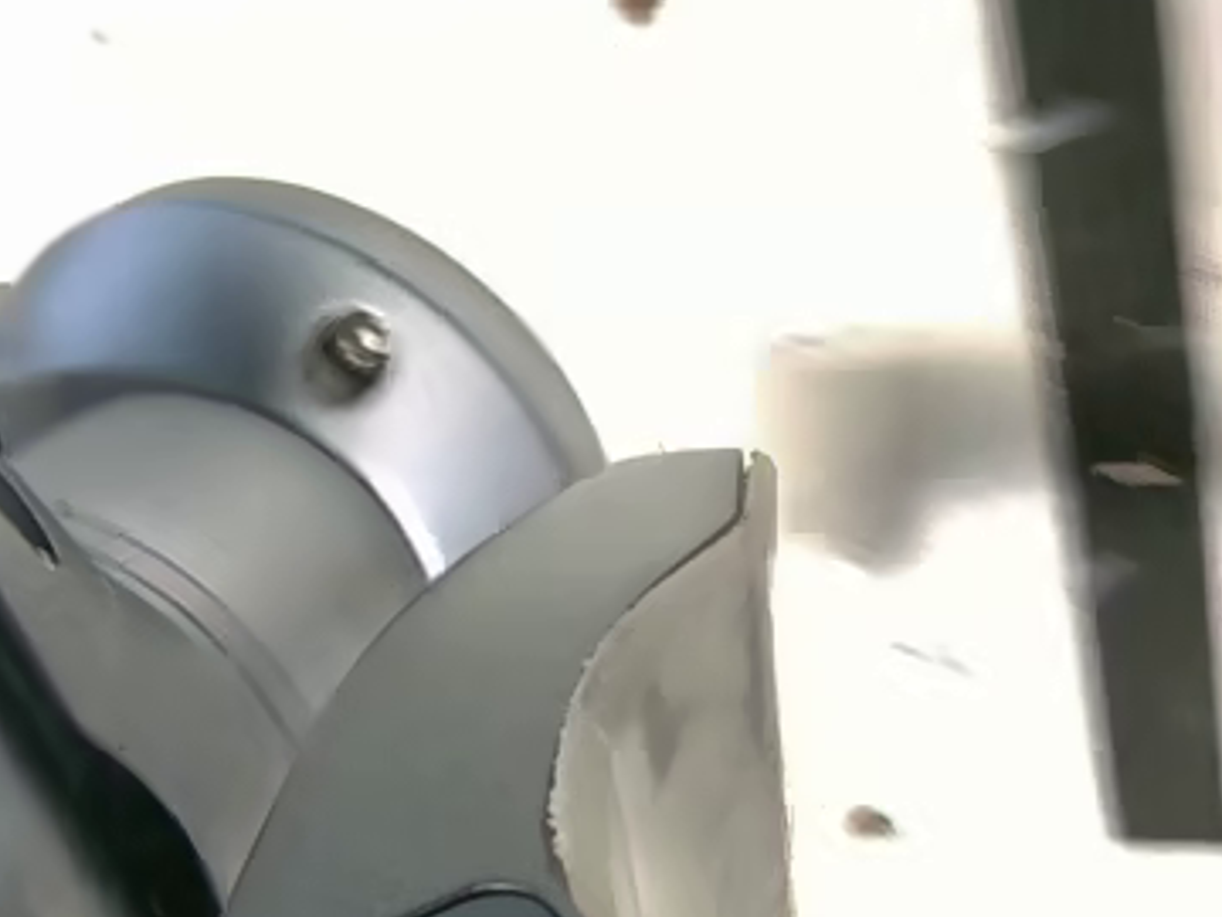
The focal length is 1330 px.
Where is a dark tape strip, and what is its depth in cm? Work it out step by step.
Position in the image: (1111, 317)
Endpoints: (1035, 318), (1187, 305)
Size in pixels = sqrt((1187 - 1035)^2 + (318 - 305)^2) = 153 px
True size: about 1.9 cm
Depth = focal length * true size / size in pixels = 1330 * 1.9 / 153 = 16.5 cm
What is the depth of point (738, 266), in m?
0.18
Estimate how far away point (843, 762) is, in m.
0.22
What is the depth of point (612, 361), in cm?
19.0
